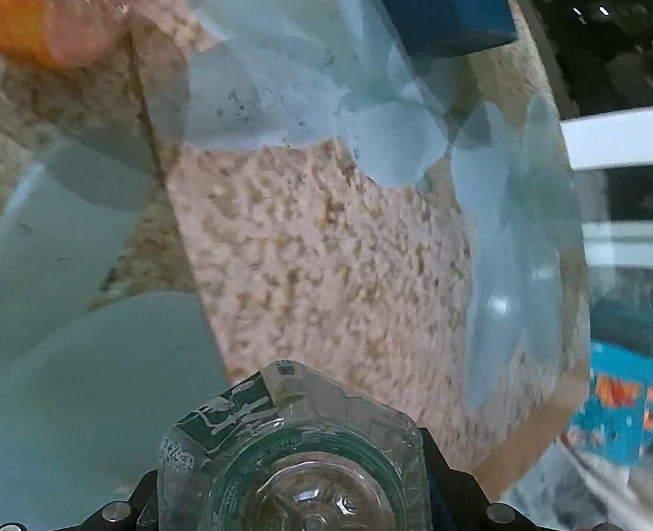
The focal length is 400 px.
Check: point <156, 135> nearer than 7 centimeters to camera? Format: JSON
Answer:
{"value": false}
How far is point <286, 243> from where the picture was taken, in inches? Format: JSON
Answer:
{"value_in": 6.3}
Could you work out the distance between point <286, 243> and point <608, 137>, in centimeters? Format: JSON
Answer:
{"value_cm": 64.3}
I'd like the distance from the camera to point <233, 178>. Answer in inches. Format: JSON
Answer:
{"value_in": 5.8}
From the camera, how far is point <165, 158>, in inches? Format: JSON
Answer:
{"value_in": 5.3}
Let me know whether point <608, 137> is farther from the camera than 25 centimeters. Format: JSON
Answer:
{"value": true}
